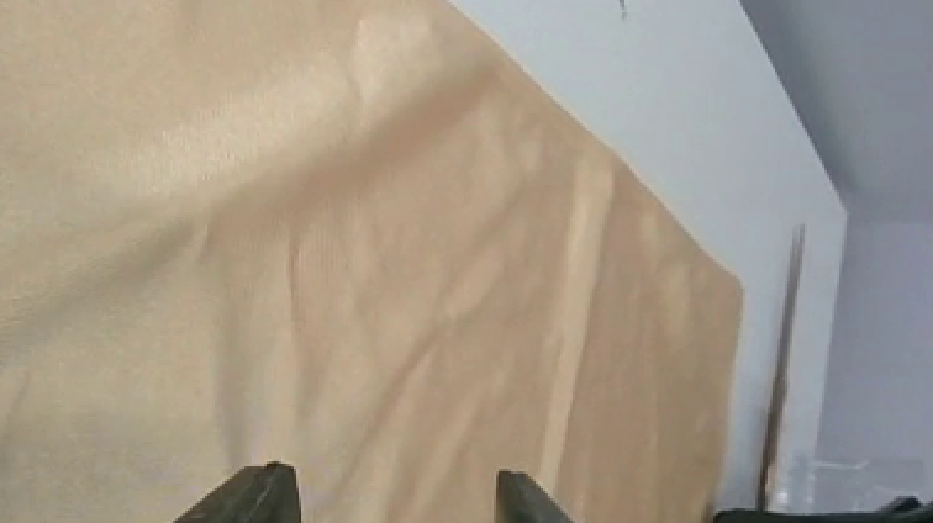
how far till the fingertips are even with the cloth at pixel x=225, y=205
6.7 cm
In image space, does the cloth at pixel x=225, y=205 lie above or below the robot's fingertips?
above
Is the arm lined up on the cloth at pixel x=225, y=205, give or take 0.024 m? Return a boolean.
false
